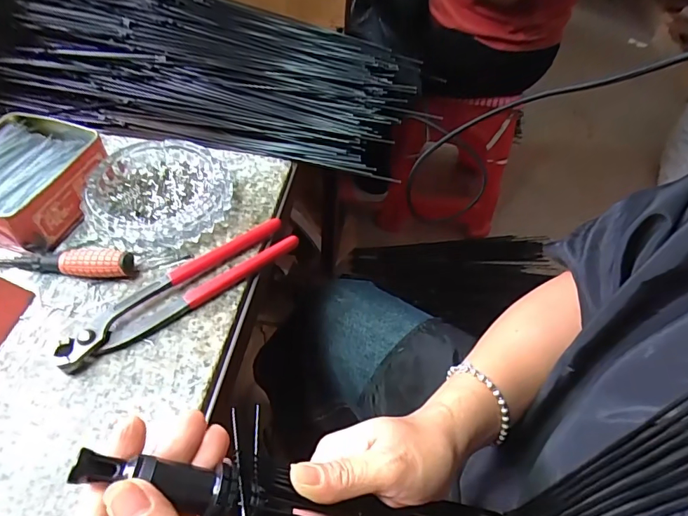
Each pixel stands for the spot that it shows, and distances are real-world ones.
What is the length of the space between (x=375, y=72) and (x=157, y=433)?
1.596 ft

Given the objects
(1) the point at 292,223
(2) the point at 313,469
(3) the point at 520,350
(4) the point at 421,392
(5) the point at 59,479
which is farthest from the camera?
(1) the point at 292,223

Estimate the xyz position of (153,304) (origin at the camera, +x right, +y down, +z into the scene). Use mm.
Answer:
(-152, 37, 350)

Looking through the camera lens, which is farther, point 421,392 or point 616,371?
point 421,392

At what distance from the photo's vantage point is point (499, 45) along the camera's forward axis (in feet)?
3.346

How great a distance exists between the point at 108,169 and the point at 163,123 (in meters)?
0.114

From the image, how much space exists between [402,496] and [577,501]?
0.333ft

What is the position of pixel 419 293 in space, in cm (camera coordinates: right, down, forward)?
(23.9, 11.2, 139.0)

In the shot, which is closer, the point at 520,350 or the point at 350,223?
the point at 520,350

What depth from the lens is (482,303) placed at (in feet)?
4.277

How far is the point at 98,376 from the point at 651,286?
36.1cm

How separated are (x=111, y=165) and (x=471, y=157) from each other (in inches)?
44.53

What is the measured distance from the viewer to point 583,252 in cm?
33.2

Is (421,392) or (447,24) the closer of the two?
(421,392)

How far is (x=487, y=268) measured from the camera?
1.444 metres

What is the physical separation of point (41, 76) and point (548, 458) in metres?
0.656

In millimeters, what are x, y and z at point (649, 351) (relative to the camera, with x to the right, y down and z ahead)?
(157, 48, 227)

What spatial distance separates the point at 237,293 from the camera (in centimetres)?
36.1

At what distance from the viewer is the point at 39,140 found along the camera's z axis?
1.403 feet

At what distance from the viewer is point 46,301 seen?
0.350 m

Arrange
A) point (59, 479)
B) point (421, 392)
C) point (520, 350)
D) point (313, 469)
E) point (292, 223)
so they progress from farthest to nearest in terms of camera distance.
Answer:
point (292, 223) > point (421, 392) > point (520, 350) > point (59, 479) > point (313, 469)

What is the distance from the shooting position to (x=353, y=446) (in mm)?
250

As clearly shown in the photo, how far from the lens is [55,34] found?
1.895ft
